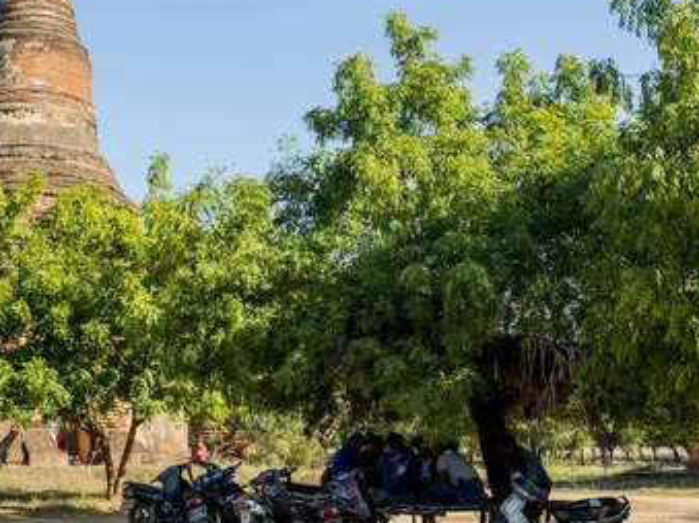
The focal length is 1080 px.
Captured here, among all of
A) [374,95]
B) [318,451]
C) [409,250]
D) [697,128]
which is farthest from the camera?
[318,451]

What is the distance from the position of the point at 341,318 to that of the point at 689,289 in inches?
141

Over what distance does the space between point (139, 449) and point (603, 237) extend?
20.9 m

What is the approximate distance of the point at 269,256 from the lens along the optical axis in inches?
464

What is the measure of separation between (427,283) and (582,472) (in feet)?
85.9

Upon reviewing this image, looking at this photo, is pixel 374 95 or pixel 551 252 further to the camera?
pixel 374 95

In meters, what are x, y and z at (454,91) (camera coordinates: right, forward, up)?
(1.27, 13.25, 2.07)

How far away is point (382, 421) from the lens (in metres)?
14.9

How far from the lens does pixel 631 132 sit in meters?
9.69

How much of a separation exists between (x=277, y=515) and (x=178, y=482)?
2.52 metres

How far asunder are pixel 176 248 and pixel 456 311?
650cm

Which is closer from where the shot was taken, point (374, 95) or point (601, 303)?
point (601, 303)

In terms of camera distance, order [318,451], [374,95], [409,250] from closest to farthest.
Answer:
[409,250], [374,95], [318,451]

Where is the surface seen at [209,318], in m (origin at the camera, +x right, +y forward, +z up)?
(-1.57, 12.03, -0.64)

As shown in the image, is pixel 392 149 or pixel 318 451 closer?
pixel 392 149

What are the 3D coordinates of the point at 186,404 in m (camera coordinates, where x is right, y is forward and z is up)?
(-2.80, 18.50, -2.46)

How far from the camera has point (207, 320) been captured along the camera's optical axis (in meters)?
12.0

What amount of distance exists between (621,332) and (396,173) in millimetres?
3773

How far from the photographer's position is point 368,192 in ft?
37.7

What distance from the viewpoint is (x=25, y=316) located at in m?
17.6

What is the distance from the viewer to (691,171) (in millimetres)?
7640

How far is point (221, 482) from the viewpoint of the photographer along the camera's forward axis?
11.9 meters

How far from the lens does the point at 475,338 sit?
10.2 m
